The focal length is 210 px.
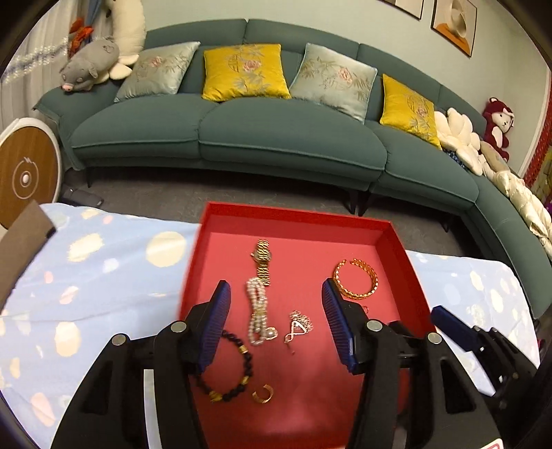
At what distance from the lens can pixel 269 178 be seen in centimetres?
107.5

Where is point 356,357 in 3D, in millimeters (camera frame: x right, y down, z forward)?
(29, 46, 65)

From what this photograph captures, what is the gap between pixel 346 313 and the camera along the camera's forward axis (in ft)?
0.288

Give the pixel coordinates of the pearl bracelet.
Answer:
[258, 311]

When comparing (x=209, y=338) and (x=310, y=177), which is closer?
(x=209, y=338)

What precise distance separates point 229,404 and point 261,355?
0.185ft

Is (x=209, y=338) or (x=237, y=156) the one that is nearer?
(x=209, y=338)

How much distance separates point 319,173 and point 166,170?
0.803 meters

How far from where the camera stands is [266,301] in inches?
8.36

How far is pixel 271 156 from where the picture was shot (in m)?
0.691

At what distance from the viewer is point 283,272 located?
0.790ft

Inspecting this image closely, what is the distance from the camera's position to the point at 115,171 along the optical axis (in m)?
0.957

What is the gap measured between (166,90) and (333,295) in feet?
3.729

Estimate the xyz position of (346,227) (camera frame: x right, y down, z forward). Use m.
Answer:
(0.089, -0.006, 0.266)

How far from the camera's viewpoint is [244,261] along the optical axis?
0.793 ft

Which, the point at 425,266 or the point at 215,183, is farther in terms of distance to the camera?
the point at 215,183

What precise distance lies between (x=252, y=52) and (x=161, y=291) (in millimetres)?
1137

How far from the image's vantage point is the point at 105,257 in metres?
0.203
